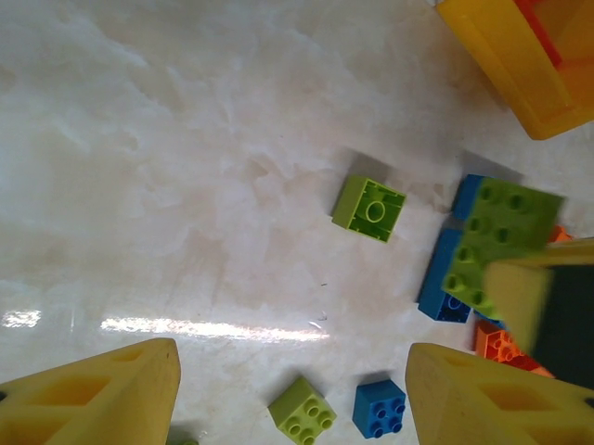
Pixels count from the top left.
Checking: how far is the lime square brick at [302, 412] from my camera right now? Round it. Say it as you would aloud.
twenty-three centimetres
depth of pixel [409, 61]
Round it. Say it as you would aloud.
twenty-two centimetres
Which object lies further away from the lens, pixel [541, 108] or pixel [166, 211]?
pixel [541, 108]
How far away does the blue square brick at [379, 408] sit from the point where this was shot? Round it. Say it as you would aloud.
twenty-six centimetres
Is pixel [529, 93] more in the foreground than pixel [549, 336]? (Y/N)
N
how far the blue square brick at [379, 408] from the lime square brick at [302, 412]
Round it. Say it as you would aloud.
six centimetres
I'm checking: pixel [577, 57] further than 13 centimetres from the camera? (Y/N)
Y
